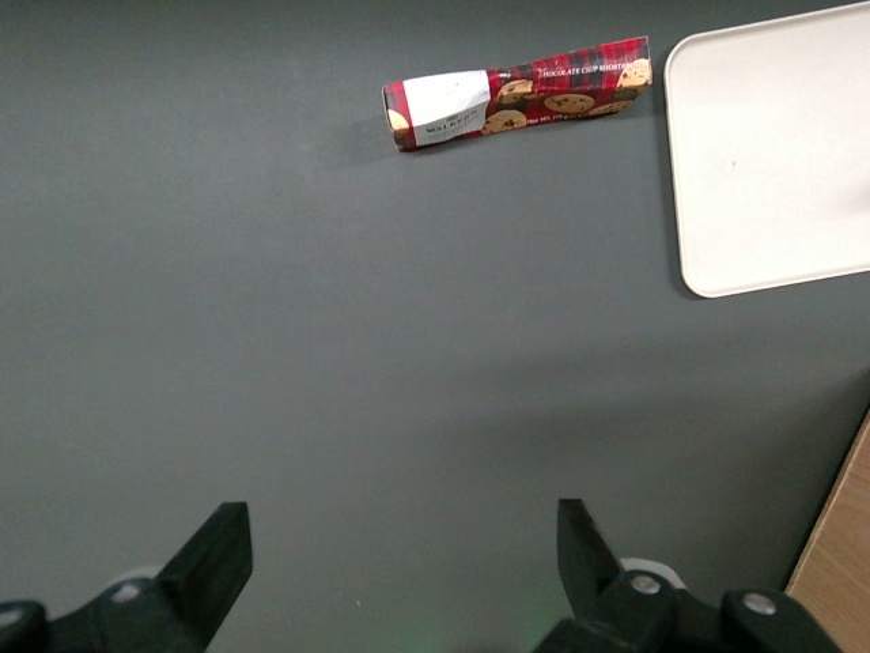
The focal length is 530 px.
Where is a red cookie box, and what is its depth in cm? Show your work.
Location: (590, 82)
Endpoints: (387, 119), (650, 70)
Size in the image = √((650 − 387)² + (119 − 70)²) = 268 px
Physical size ≈ 23.3 cm
Depth = focal length × physical size / size in the image = 530 × 23.3 / 268 = 46.1 cm
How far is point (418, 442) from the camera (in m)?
0.605
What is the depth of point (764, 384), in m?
0.594
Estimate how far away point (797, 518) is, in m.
0.626
